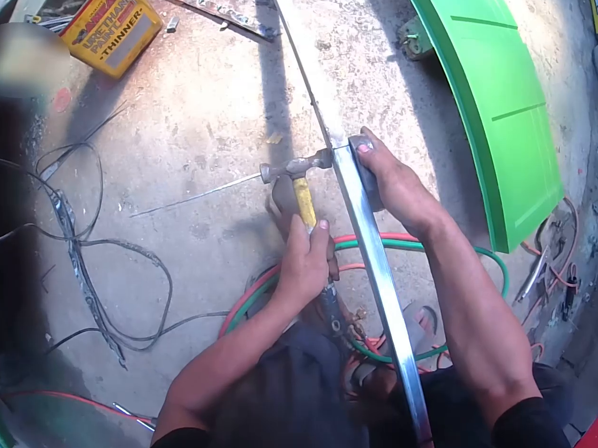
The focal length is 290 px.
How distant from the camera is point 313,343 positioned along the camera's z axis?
34.8 centimetres

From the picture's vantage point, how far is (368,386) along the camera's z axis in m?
0.608

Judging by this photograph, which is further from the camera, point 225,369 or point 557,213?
point 557,213

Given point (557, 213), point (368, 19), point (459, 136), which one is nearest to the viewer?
point (368, 19)

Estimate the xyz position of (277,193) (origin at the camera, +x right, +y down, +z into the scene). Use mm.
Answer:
(-38, -54, 511)

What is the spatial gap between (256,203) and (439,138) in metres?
0.410

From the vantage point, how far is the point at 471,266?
0.889ft

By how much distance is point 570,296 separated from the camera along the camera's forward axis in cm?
66.9

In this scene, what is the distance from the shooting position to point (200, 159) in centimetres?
52.7

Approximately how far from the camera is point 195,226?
1.805ft

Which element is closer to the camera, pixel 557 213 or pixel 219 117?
pixel 219 117

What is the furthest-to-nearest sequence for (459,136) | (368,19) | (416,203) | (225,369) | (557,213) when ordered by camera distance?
(557,213) > (459,136) > (368,19) > (225,369) > (416,203)

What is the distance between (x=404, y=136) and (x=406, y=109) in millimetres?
59

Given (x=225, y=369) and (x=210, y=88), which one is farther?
(x=210, y=88)

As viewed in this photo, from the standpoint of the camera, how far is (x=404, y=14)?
505 mm

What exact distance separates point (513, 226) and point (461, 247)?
33.6 centimetres

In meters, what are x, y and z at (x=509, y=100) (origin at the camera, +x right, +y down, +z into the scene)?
(0.447, -0.272, 0.463)

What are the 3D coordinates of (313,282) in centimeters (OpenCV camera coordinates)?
(1.8, 7.5, 36.6)

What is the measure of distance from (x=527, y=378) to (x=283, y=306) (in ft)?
1.051

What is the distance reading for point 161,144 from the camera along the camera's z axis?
51.4 centimetres

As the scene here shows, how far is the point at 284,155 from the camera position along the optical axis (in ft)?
1.771

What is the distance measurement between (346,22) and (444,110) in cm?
28.8

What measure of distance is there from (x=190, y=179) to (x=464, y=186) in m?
0.586
